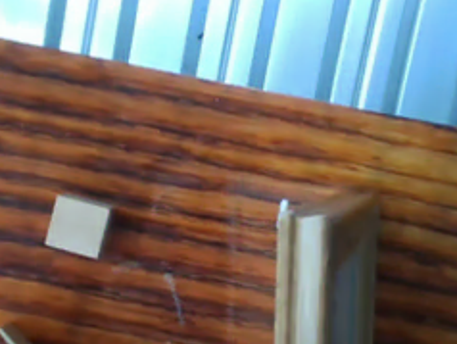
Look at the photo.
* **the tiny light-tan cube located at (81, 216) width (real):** 3.1cm
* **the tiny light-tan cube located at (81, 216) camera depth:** 48.2cm
